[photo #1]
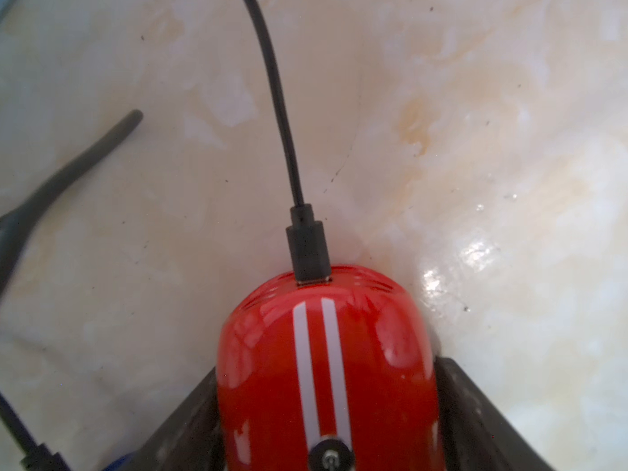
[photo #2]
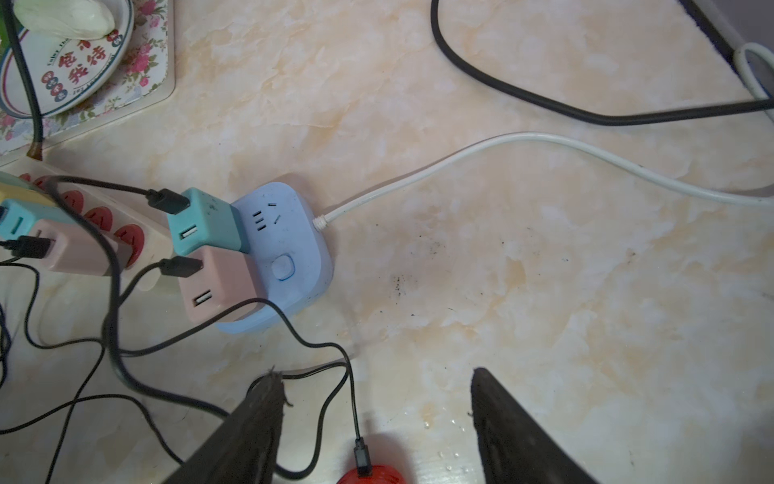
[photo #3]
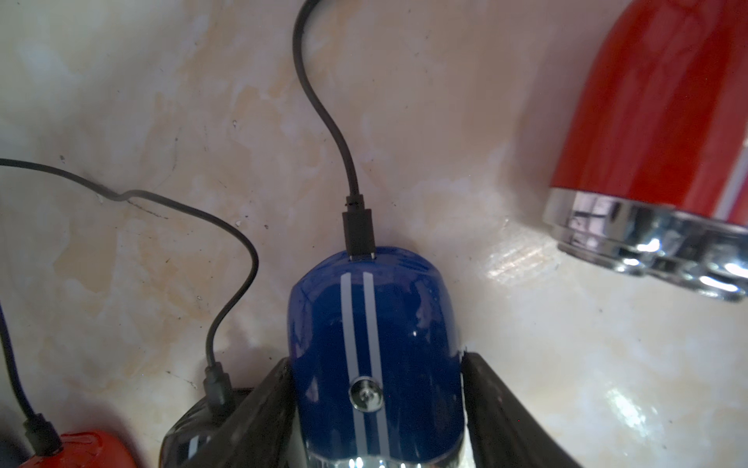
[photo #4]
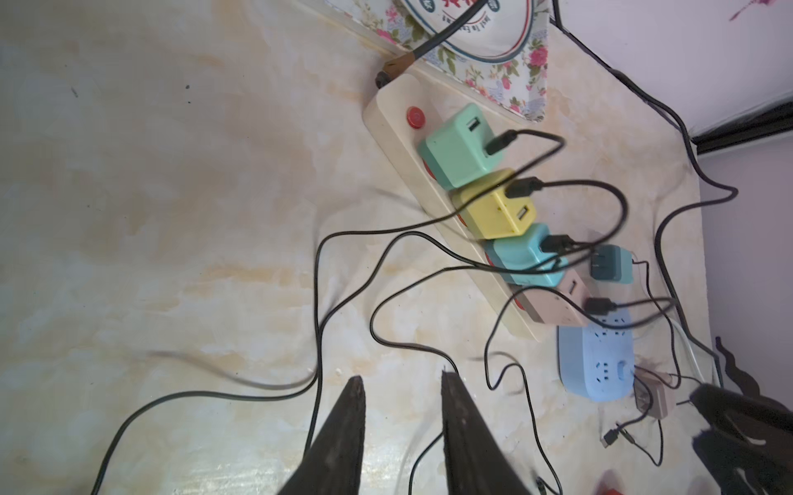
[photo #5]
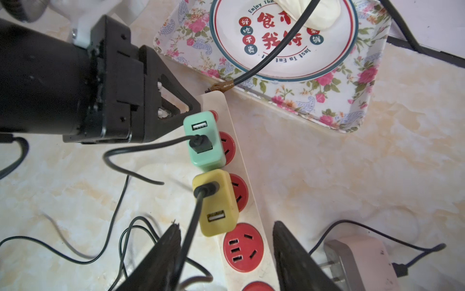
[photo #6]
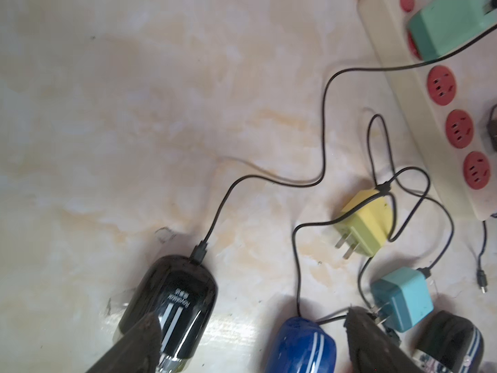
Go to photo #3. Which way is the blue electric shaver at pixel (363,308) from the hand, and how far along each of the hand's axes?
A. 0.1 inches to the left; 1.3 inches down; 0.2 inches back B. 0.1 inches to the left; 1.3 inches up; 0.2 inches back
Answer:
B. 0.1 inches to the left; 1.3 inches up; 0.2 inches back
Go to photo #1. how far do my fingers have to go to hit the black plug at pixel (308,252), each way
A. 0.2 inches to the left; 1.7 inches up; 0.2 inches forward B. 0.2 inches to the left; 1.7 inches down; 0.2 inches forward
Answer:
A. 0.2 inches to the left; 1.7 inches up; 0.2 inches forward
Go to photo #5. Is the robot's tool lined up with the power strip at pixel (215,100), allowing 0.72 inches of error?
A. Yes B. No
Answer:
B. No
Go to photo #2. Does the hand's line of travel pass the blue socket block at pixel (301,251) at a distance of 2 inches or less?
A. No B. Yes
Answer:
A. No
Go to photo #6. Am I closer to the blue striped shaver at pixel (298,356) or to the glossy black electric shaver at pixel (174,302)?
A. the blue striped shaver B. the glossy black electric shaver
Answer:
B. the glossy black electric shaver
